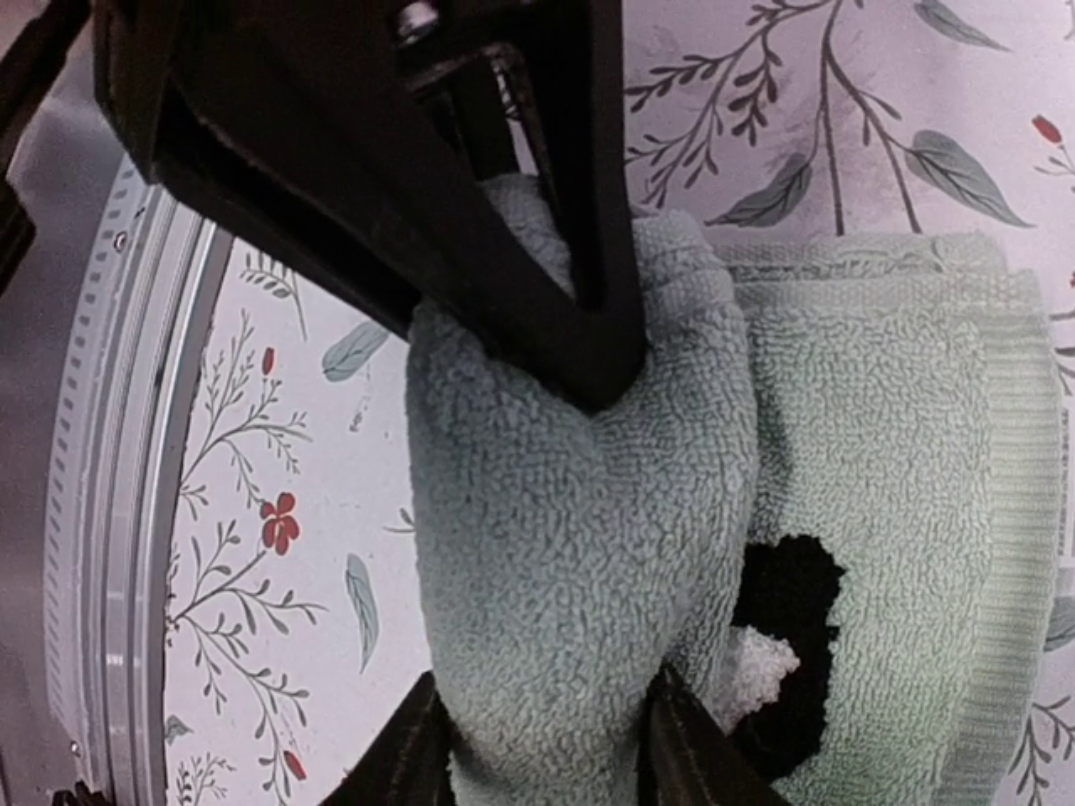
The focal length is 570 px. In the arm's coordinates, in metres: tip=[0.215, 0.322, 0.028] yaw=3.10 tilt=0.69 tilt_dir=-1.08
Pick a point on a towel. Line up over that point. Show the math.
Towel: at (580, 538)
Spot straight below the gripper: (547, 692)
Gap right in the picture ≈ 0.013 m
Gap up in the picture ≈ 0.031 m
Picture right, in the arm's axes = (cos(yaw), sin(yaw)) = (cos(3.10), sin(3.10)) = (-0.999, 0.042)
Picture up, in the arm's axes = (-sin(yaw), cos(yaw)) = (-0.042, -0.999)
Move = gap right · picture right + gap up · picture up = 0.013 · (-0.999, 0.042) + 0.031 · (-0.042, -0.999) = (-0.014, -0.030) m
Target = tip + move = (0.215, 0.322) + (-0.014, -0.030) = (0.201, 0.292) m
Length of the move = √((-0.014)² + (-0.030)²) = 0.033 m
Lined up before the move (within 0.02 m)? 0.033 ≥ 0.02, so no
